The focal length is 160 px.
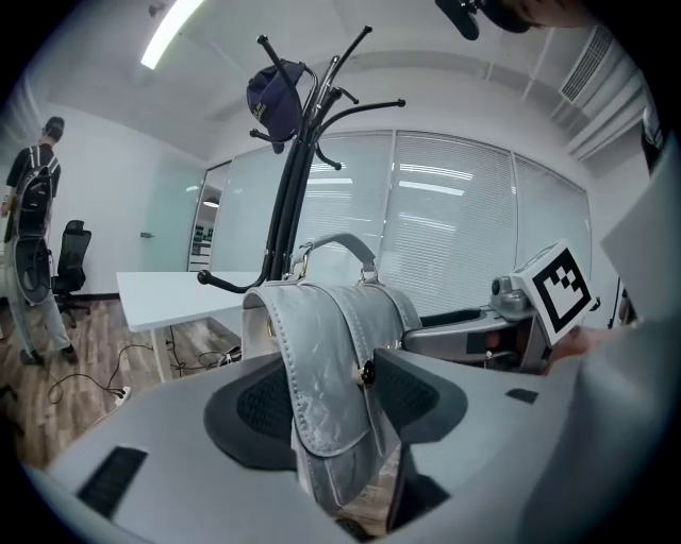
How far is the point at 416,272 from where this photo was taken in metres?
1.046

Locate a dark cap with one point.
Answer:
[275,96]

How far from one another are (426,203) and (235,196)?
2151 millimetres

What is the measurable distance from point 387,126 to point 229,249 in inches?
84.53

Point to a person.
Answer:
[26, 213]

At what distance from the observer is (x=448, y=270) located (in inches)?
38.04

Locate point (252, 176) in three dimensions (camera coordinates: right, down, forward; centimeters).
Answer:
(-104.7, -117.8, 165.5)

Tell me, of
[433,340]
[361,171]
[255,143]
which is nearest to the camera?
[433,340]

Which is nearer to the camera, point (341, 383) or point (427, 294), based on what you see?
point (341, 383)

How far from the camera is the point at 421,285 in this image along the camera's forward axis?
103.3cm

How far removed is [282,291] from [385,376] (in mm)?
76

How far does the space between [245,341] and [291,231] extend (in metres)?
0.222

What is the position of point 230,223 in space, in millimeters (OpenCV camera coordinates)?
(-1375, -630, 1775)

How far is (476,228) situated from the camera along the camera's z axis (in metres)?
0.887

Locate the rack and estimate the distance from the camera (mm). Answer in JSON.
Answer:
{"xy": [288, 190], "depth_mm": 275}

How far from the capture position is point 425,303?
3.355 ft

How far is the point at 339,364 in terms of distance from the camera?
8.5 centimetres

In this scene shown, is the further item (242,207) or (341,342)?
(242,207)

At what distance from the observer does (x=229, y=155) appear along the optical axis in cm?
183.1

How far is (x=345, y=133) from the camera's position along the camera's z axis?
4.055 feet
